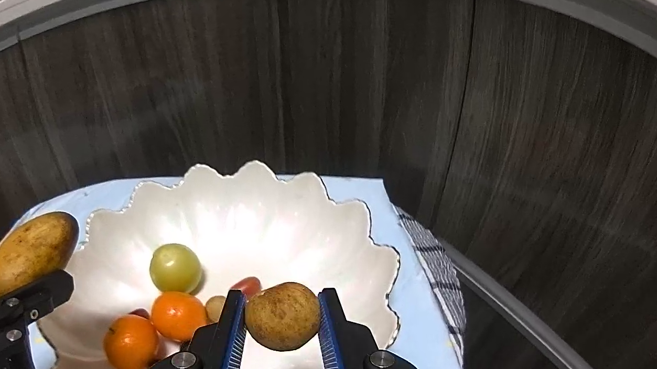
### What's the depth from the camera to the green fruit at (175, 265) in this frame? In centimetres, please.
26.2 centimetres

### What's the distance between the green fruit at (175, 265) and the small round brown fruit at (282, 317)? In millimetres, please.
184 millimetres

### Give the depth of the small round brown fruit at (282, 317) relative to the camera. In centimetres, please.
10.1 centimetres

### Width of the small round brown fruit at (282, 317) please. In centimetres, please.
2.6 centimetres

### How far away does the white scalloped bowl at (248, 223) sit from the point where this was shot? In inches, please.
13.1 inches

